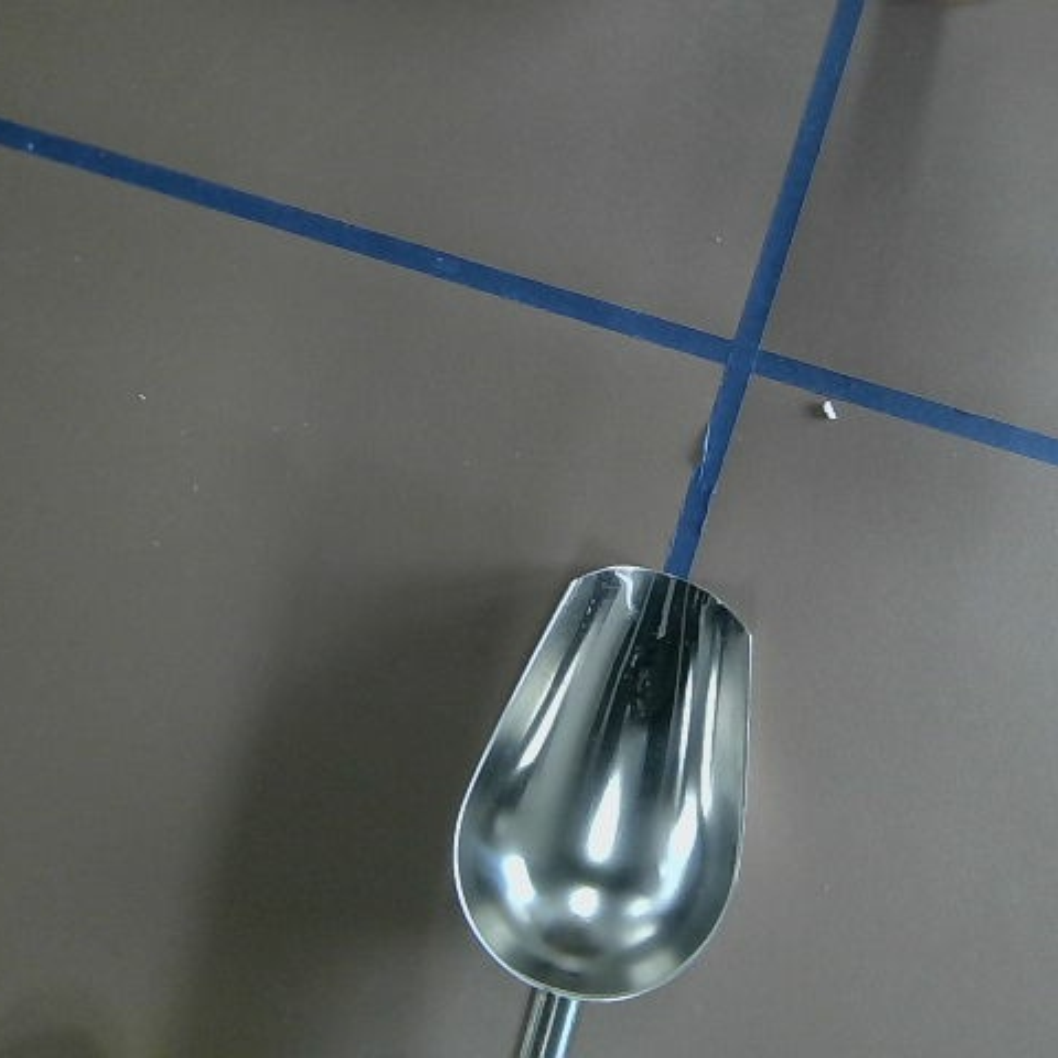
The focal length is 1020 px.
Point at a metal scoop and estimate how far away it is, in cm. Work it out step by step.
Location: (598, 838)
Opposite edges: (533, 983), (713, 595)
Size in pixels = √((713 - 533)² + (983 - 595)²) = 428 px
Physical size ≈ 14.8 cm
Depth = focal length · physical size / size in pixels = 1020 · 14.8 / 428 = 35.3 cm
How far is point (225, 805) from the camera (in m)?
0.384
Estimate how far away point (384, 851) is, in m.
0.385
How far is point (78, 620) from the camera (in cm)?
38.6
